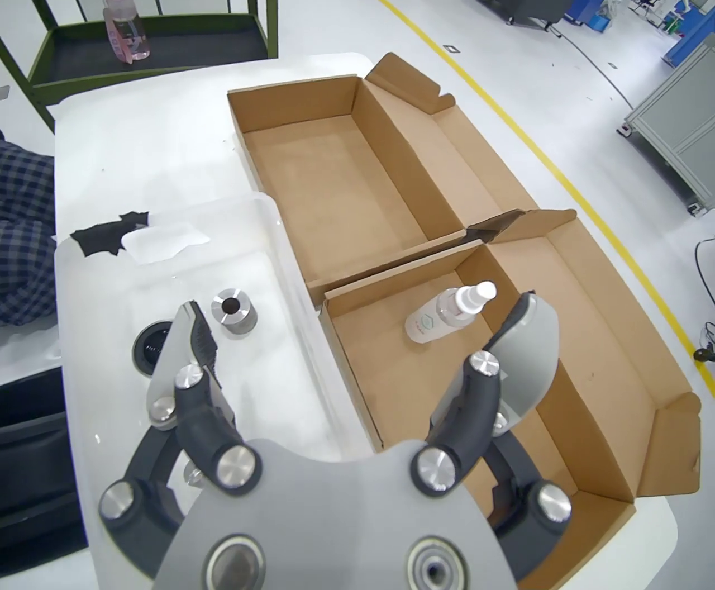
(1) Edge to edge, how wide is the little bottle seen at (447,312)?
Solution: 39 mm
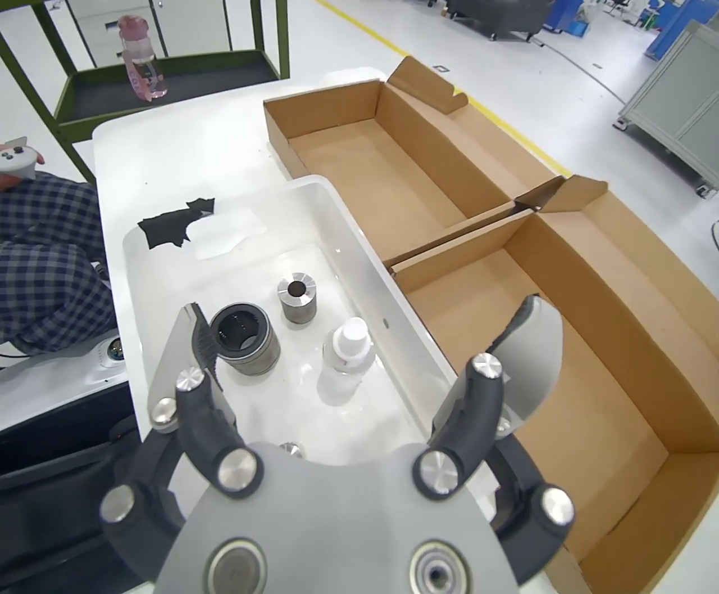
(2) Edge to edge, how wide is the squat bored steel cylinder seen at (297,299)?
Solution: 35 mm
